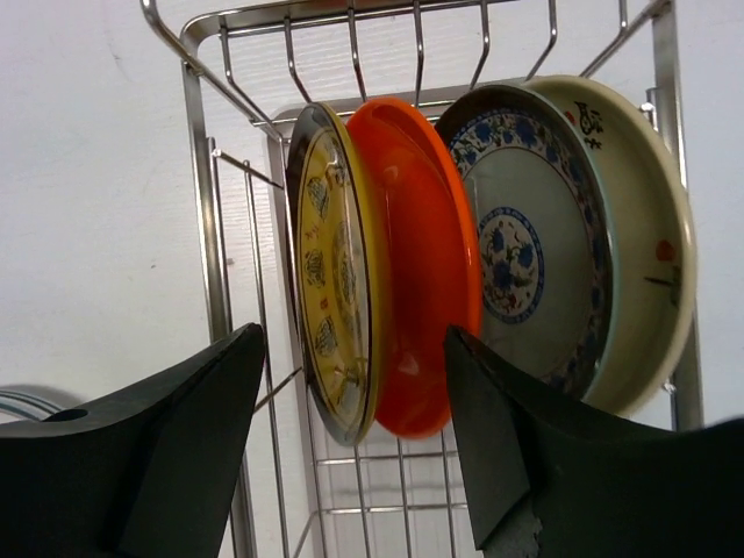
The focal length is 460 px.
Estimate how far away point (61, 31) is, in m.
0.31
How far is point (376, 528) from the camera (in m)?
0.31
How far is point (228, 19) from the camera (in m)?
0.17
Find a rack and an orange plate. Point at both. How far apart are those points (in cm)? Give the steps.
Rack: at (283, 20), depth ≈ 17.1 cm
Orange plate: at (416, 183), depth ≈ 17.7 cm
Offset across the image ≈ 7.9 cm
Depth offset = 17.7 - 17.1 = 0.6 cm
Distance = sqrt(offset across the image^2 + depth offset^2) = sqrt(7.9^2 + 0.6^2) = 7.9 cm
